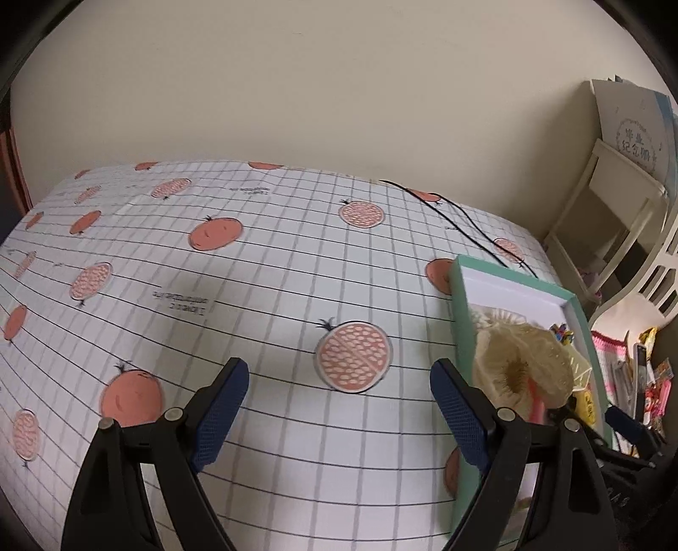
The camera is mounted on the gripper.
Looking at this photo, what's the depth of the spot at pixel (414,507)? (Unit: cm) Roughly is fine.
about 13 cm
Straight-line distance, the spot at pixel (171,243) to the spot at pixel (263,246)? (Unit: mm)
about 121 mm
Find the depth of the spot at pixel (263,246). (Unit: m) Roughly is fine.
about 0.28 m
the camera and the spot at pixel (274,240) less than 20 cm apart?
no
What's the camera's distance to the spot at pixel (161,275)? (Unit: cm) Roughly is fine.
about 24 cm
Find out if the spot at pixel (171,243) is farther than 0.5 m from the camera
no
